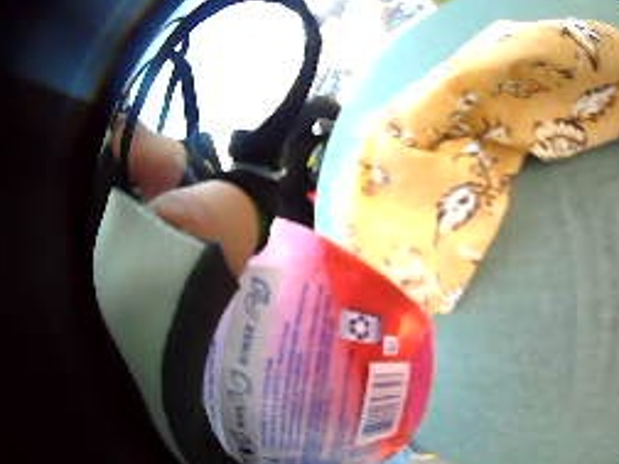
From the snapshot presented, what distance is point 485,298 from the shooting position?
0.119 meters

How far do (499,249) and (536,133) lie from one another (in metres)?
0.103

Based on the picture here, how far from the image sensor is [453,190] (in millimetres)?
106

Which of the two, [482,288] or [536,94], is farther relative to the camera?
[482,288]

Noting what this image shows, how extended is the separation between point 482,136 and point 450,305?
0.148m

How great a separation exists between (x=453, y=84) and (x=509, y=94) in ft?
0.134

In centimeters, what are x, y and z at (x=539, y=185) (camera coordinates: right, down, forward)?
(17.3, -3.7, 7.8)

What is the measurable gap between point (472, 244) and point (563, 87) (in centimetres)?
13.5

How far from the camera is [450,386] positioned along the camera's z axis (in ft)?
0.444

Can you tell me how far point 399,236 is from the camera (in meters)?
0.157

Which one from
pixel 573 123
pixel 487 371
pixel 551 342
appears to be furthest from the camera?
pixel 487 371

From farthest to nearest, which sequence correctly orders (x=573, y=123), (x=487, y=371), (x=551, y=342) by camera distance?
(x=487, y=371) → (x=551, y=342) → (x=573, y=123)

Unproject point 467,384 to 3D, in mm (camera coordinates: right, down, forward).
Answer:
(129, 162, 119)

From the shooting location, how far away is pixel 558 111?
36 millimetres

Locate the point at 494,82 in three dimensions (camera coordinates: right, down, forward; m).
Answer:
(0.097, -0.095, 0.059)

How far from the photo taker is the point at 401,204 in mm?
146

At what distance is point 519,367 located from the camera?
77 millimetres

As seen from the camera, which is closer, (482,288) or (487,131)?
(487,131)

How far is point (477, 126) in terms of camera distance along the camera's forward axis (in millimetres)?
91

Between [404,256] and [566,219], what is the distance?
14.5cm

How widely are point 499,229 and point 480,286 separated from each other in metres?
0.055

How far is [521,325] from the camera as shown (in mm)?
84

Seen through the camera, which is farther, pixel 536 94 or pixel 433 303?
pixel 433 303
